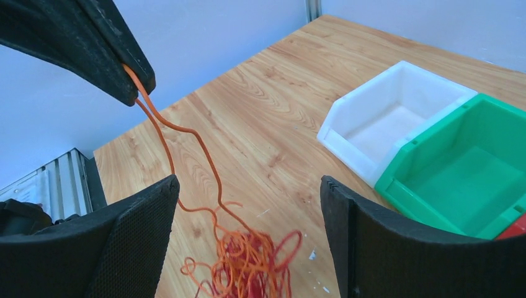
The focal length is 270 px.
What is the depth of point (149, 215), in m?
0.11
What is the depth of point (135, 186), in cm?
49.6
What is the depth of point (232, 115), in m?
0.56
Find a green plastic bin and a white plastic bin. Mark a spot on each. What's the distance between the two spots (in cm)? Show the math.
Green plastic bin: pixel (451, 182), depth ~ 35.7 cm
White plastic bin: pixel (377, 118), depth ~ 45.9 cm
Gap across the image ~ 11.3 cm
Depth gap = 45.9 - 35.7 = 10.2 cm
Total distance = sqrt(gap across the image**2 + depth gap**2) = sqrt(11.3**2 + 10.2**2) = 15.2 cm
